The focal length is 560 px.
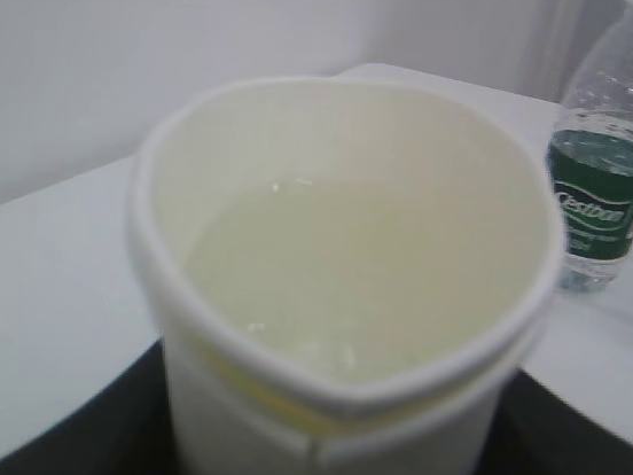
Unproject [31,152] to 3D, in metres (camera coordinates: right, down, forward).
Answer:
(-0.198, -0.059, 0.391)

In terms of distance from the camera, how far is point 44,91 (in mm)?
378

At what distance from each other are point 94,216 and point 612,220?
314 mm

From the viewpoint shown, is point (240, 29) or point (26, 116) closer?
point (26, 116)

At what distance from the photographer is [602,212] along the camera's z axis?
1.026 feet

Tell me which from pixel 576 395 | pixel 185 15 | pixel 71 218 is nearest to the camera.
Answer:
pixel 576 395

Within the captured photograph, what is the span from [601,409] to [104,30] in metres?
0.383

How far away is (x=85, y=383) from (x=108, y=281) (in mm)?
74

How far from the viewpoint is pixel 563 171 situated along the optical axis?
31.9 centimetres

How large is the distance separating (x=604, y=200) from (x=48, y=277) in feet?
1.012

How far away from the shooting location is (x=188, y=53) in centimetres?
46.7

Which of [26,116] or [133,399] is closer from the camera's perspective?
[133,399]

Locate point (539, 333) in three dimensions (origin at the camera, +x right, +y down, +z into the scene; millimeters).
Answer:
(116, 49, 298)

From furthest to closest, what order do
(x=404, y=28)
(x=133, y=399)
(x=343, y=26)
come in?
(x=404, y=28)
(x=343, y=26)
(x=133, y=399)

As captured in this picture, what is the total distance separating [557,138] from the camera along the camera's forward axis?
1.054 ft

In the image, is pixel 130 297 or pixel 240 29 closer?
pixel 130 297

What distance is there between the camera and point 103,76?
1.346ft

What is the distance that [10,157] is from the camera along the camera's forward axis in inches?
14.97

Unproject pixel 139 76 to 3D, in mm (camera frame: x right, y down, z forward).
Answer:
(-138, -126, 436)

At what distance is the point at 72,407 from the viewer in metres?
0.245

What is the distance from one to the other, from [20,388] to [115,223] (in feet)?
0.451

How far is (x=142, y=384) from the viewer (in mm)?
88

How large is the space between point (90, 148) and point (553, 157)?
1.069 ft
